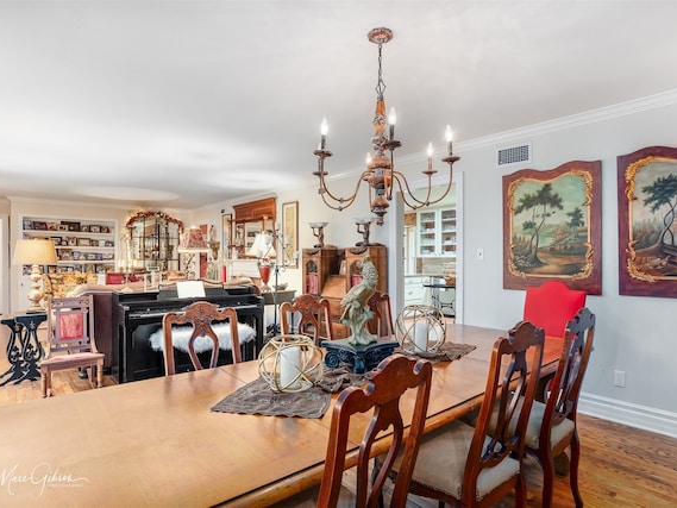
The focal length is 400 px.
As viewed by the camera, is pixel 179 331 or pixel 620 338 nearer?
pixel 620 338

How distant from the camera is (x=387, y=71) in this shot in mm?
2455

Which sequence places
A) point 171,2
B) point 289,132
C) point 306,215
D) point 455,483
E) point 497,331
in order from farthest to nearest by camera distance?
point 306,215, point 289,132, point 497,331, point 171,2, point 455,483

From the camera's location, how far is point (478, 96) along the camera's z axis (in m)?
2.84

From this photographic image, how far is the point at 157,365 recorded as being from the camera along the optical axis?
12.8 feet

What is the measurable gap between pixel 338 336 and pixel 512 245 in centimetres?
239

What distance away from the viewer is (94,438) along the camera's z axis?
3.72 ft

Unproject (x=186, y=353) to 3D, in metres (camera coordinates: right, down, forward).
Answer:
(-1.50, 0.99, 3.98)

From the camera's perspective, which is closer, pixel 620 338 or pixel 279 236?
pixel 620 338

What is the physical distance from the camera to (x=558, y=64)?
2361mm

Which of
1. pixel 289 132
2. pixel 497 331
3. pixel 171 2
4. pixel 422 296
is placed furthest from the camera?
pixel 422 296

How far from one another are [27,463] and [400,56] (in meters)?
2.35

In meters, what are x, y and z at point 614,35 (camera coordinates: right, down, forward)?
(1.44, -1.15, 2.04)

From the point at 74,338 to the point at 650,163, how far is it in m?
5.09

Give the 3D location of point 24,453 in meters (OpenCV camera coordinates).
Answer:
(-0.80, 0.51, 1.04)

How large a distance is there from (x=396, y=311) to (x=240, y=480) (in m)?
3.98

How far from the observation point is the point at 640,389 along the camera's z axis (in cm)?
292

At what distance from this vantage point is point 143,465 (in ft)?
3.22

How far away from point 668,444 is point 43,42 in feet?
14.9

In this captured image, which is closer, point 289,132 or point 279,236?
point 289,132

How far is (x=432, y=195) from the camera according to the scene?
645 centimetres

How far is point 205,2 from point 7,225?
844cm

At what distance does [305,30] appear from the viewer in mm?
2023
